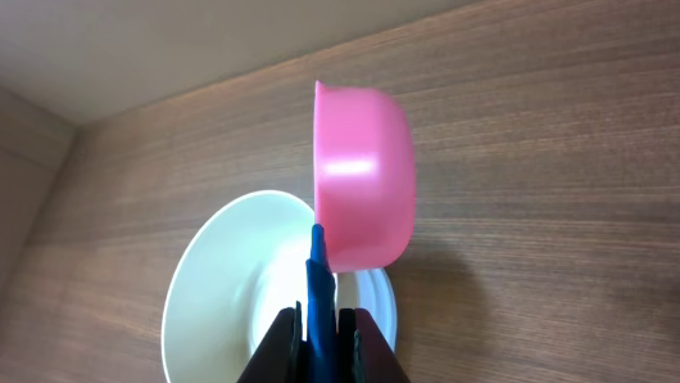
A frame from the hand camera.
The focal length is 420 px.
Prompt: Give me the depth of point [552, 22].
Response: 36.3cm

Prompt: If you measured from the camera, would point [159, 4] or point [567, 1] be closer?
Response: Point [567, 1]

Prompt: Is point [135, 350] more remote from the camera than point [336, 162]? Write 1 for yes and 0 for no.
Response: 1

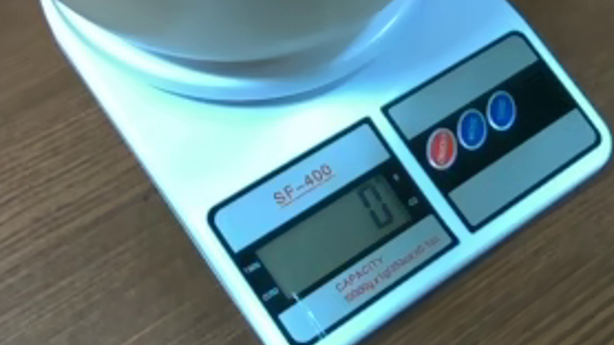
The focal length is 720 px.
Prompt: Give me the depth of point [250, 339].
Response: 24.5cm

